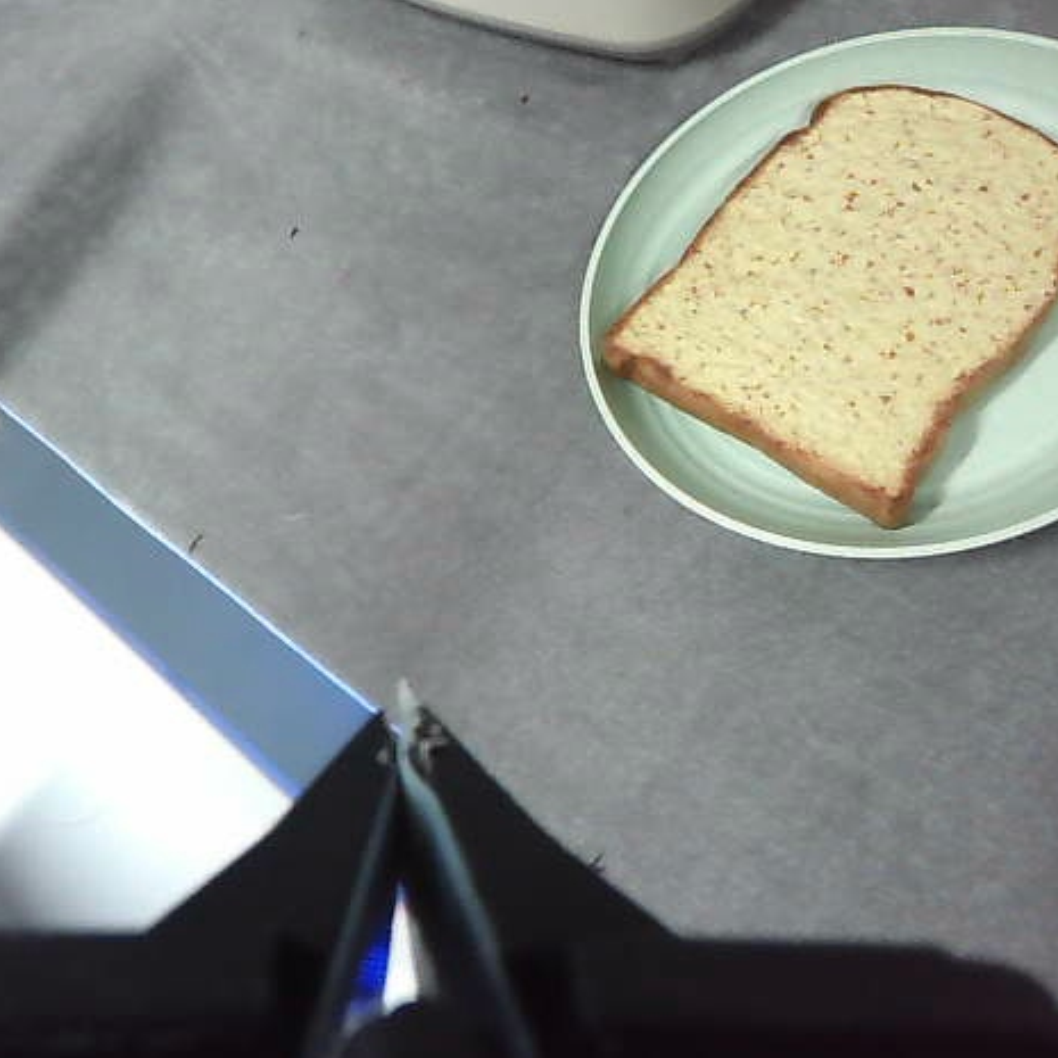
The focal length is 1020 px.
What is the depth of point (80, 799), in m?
0.432
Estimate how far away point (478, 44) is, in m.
0.476
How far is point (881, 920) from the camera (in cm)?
30.1
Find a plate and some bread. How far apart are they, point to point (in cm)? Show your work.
Plate: pixel (1027, 456), depth ≈ 32.4 cm
Bread: pixel (890, 255), depth ≈ 34.2 cm
Difference in the image plane ≈ 7.6 cm
Depth difference = 34.2 - 32.4 = 1.8 cm
Distance = √(difference in the image plane² + depth difference²) = √(7.6² + 1.8²) = 7.8 cm
